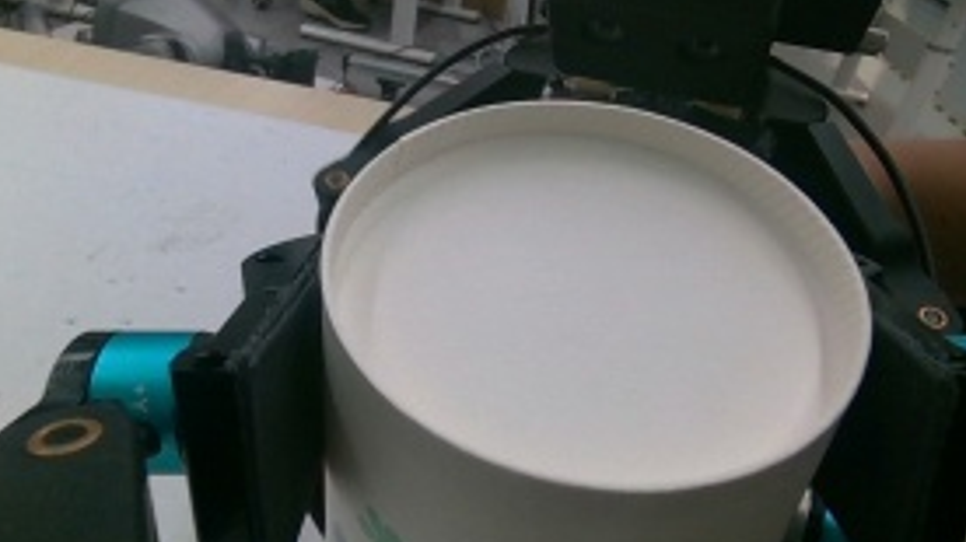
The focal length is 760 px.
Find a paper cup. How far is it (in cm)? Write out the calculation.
Location: (600, 309)
Edges: (334, 402), (845, 402)
Size in the image = 845 − 334 = 511 px
Physical size ≈ 5.1 cm
Depth = focal length × physical size / size in the image = 760 × 5.1 / 511 = 7.6 cm
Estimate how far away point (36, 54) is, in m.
0.53
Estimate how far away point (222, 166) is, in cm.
40.6
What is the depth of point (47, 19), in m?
2.26
